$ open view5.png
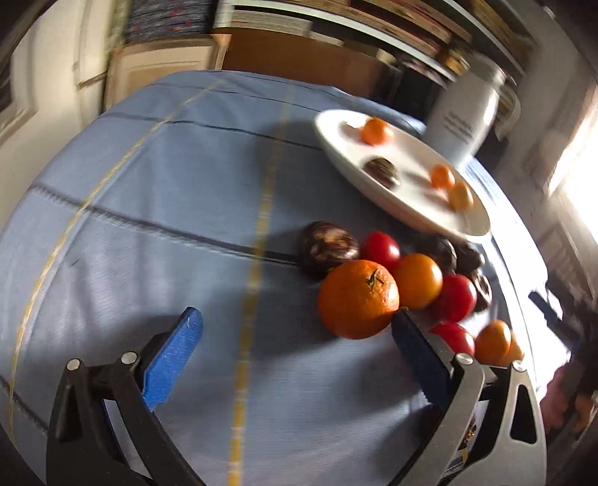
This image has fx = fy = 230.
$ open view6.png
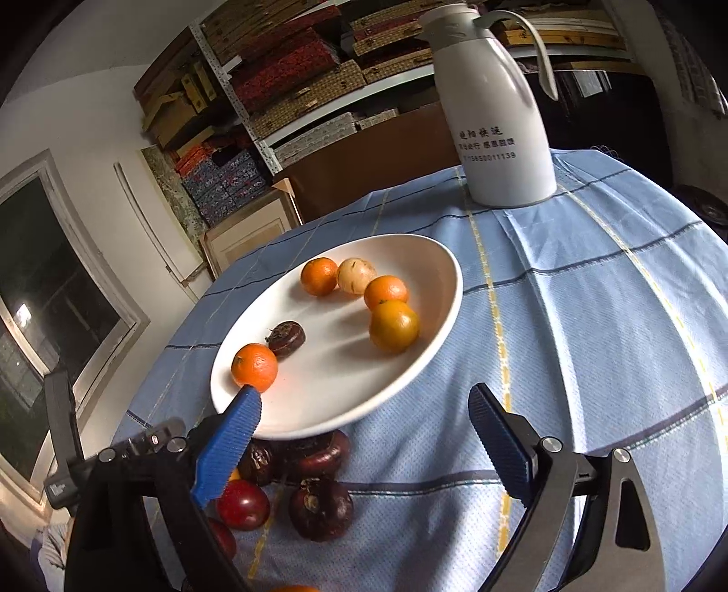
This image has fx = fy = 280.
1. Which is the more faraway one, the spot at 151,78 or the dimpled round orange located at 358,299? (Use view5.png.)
Between the dimpled round orange located at 358,299 and the spot at 151,78, the one that lies farther from the camera is the spot at 151,78.
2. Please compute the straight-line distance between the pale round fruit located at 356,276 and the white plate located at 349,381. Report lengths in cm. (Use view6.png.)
The straight-line distance between the pale round fruit located at 356,276 and the white plate located at 349,381 is 11.3 cm.
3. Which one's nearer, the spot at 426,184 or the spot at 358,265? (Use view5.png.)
Checking the spot at 426,184 against the spot at 358,265, the one with less depth is the spot at 358,265.
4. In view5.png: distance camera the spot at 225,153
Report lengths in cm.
The spot at 225,153 lies at roughly 21.2 cm from the camera.
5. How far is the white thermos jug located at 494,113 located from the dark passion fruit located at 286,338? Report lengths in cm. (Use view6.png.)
The distance of the white thermos jug located at 494,113 from the dark passion fruit located at 286,338 is about 34.8 cm.
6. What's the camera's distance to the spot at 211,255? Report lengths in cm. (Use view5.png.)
The estimated depth of the spot at 211,255 from the camera is 14.0 cm.
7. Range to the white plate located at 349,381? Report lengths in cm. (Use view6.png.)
The white plate located at 349,381 appears at a camera distance of 21.0 cm.
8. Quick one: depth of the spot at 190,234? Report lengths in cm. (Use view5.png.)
The spot at 190,234 is at a depth of 14.5 cm.
